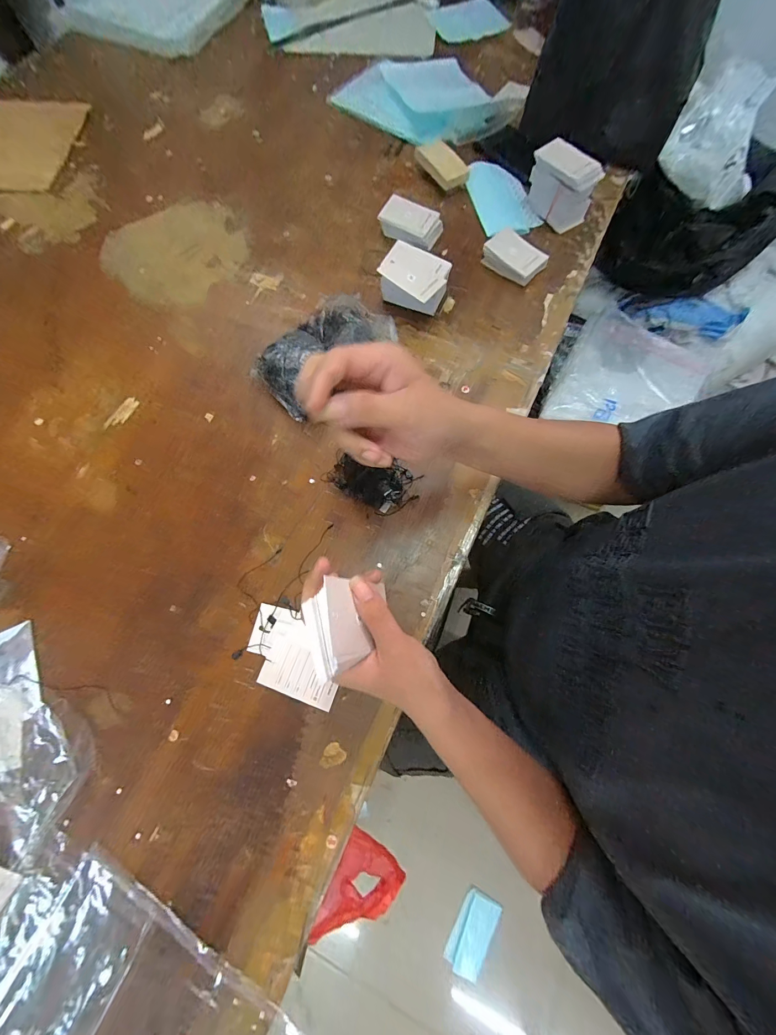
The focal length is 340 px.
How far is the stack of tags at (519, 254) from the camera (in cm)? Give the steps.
Edge pixels: (487, 240), (537, 275)
Physical size ≈ 9.1 cm
Size in the image = √((537 - 487)² + (275 - 240)²) = 61 px
Distance = focal length · physical size / size in the image = 340 · 9.1 / 61 = 50.7 cm
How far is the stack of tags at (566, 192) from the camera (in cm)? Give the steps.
Edge pixels: (577, 148), (543, 221)
Physical size ≈ 12.3 cm
Size in the image = √((577 - 543)² + (221 - 148)²) = 81 px
Distance = focal length · physical size / size in the image = 340 · 12.3 / 81 = 51.6 cm
